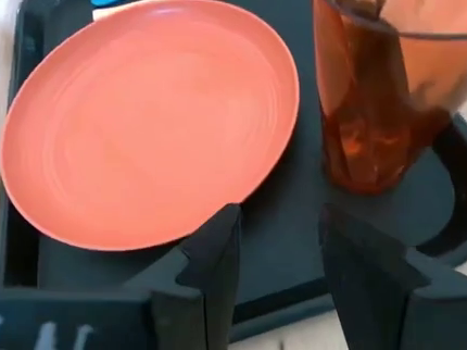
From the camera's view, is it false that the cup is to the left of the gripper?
Yes.
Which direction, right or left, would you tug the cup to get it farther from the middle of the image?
Right.
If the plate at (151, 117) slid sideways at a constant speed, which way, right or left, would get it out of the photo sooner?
Left.
